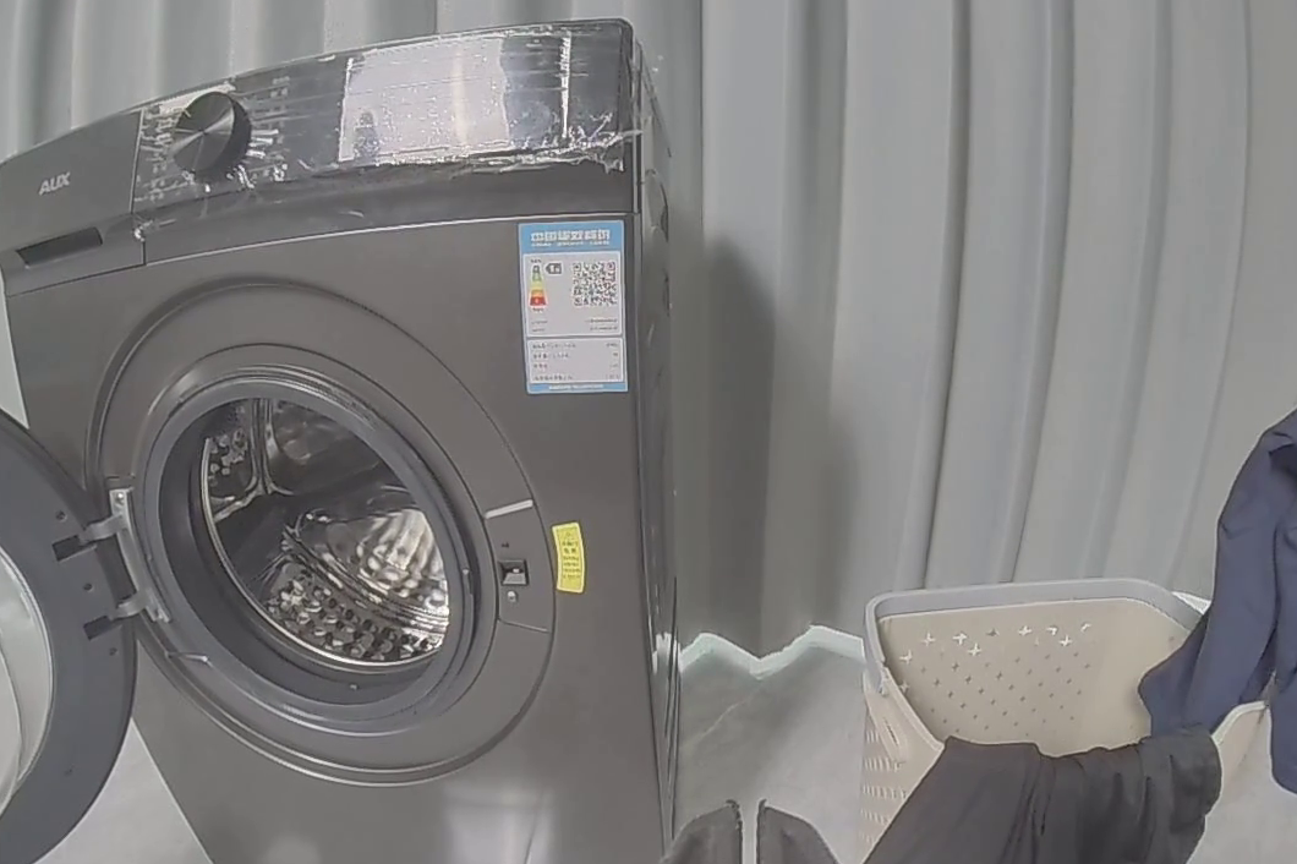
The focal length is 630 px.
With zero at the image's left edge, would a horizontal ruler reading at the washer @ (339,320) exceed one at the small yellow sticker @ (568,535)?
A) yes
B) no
B

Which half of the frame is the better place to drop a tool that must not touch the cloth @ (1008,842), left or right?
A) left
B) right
A

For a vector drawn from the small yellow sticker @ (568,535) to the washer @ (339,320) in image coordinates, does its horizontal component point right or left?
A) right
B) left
B

